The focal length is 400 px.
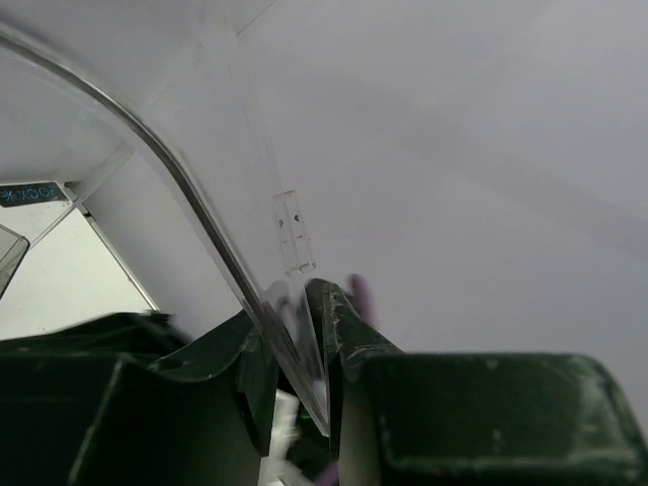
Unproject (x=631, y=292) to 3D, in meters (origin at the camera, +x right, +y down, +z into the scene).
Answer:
(0.413, 0.059, 0.516)

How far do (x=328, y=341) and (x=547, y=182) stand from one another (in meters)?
0.532

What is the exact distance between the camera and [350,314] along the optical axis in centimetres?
10.8

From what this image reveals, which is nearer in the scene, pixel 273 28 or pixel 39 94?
pixel 39 94

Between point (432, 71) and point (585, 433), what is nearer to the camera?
point (585, 433)

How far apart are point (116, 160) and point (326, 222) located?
0.375 meters

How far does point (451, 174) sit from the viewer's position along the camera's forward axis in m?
0.548

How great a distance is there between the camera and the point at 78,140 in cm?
57.6

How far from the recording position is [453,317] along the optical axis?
588 millimetres

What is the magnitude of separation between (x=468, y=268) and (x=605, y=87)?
0.278 m

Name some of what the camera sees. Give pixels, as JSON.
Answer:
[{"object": "clear panel", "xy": [243, 132]}]

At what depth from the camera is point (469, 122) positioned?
52.9 cm

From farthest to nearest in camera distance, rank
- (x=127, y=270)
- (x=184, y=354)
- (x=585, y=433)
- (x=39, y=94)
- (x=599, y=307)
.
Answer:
(x=127, y=270), (x=599, y=307), (x=39, y=94), (x=184, y=354), (x=585, y=433)

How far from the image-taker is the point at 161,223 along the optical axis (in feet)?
2.222

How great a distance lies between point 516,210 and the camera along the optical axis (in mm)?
533

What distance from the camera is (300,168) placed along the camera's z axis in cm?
60.2

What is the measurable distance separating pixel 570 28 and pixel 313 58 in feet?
1.070

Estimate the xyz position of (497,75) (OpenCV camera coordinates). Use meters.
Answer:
(0.235, -0.222, 0.510)
